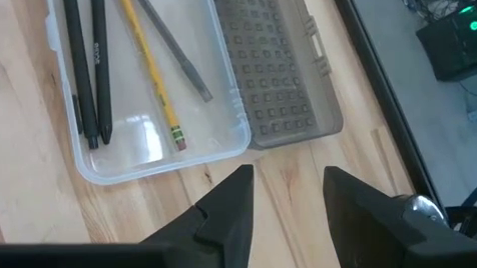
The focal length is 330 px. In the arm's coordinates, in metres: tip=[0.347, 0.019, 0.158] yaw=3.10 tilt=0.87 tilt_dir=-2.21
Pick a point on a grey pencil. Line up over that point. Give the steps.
Grey pencil: pixel (166, 32)
Going straight down, the gripper lands at: (143, 207)
Offset right in the image ≈ 0.002 m
Offset up in the image ≈ 0.154 m
Image right, in the arm's axes = (cos(yaw), sin(yaw)) = (cos(3.10), sin(3.10)) = (-0.999, 0.042)
Image up, in the arm's axes = (-sin(yaw), cos(yaw)) = (-0.042, -0.999)
Move = offset right × image right + offset up × image up = 0.002 × (-0.999, 0.042) + 0.154 × (-0.042, -0.999) = (-0.008, -0.154) m
Goal = tip + move = (0.347, 0.019) + (-0.008, -0.154) = (0.339, -0.135) m
Distance to move = √((-0.008)² + (-0.154)²) = 0.154 m
Lined up before the move (within 0.02 m)? 0.154 ≥ 0.02, so no
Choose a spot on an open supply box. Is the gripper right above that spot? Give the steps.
Open supply box: pixel (153, 60)
Going straight down, the gripper lands at: (143, 207)
Offset right in the image ≈ -0.007 m, ignoring height (the point only appears right of the landing spot because of the viewpoint)
Offset up in the image ≈ 0.123 m
Image right, in the arm's axes = (cos(yaw), sin(yaw)) = (cos(3.10), sin(3.10)) = (-0.999, 0.042)
Image up, in the arm's axes = (-sin(yaw), cos(yaw)) = (-0.042, -0.999)
Move = offset right × image right + offset up × image up = -0.007 × (-0.999, 0.042) + 0.123 × (-0.042, -0.999) = (0.002, -0.123) m
Goal = tip + move = (0.347, 0.019) + (0.002, -0.123) = (0.349, -0.104) m
Distance to move = √(0.002² + (-0.123)²) = 0.123 m
Lined up (within 0.02 m)? 0.123 ≥ 0.02, so no
